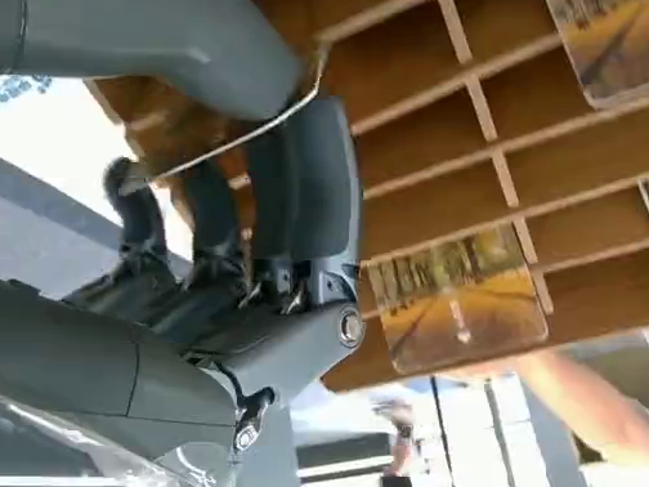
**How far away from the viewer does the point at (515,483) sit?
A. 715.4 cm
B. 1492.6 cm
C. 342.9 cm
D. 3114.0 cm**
C

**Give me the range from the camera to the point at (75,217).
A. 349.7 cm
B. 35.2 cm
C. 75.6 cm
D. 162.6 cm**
D

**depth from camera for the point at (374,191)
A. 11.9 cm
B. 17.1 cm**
B

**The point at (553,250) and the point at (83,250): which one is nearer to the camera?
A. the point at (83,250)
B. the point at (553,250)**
B

